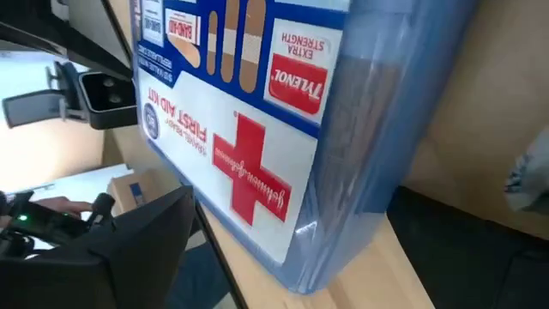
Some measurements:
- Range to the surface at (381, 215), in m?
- Roughly 0.099 m from the viewpoint.
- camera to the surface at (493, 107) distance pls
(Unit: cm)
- 7.1 cm.
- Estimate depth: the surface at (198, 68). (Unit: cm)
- 10.7 cm from the camera.
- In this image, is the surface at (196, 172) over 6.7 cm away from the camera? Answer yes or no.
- yes
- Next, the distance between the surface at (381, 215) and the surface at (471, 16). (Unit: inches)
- Straight line: 2.5 in.
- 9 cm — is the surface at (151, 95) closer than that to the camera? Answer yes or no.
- no
